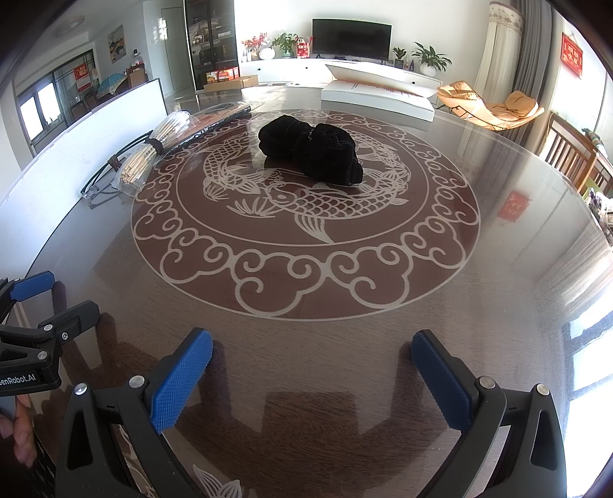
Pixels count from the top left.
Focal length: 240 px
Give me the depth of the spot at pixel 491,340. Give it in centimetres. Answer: 10.8 centimetres.
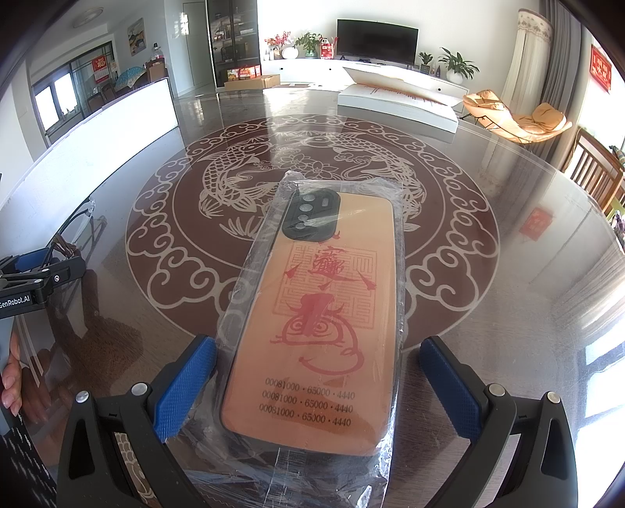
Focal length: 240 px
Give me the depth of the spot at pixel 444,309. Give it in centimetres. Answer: 12.5 centimetres.
